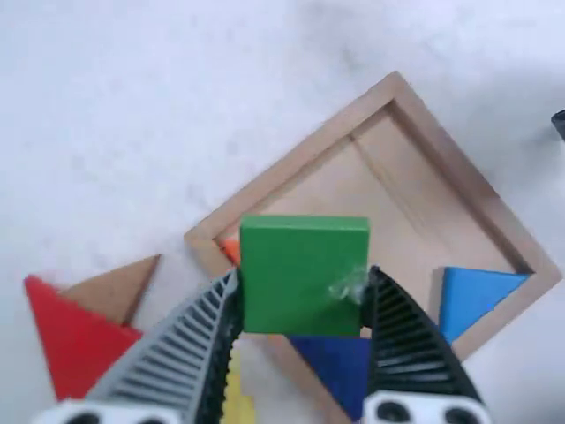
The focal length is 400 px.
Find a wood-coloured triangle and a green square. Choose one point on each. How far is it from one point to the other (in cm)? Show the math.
Wood-coloured triangle: at (116, 287), depth ≈ 18.4 cm
Green square: at (304, 274), depth ≈ 12.0 cm
Difference across the image ≈ 8.4 cm
Depth difference = 18.4 - 12.0 = 6.4 cm
Total distance = sqrt(difference across the image^2 + depth difference^2) = sqrt(8.4^2 + 6.4^2) = 10.6 cm
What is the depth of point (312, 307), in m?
0.123
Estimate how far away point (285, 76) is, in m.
0.192
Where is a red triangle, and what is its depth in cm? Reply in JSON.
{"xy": [66, 340], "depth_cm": 18.1}
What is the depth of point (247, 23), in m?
0.195
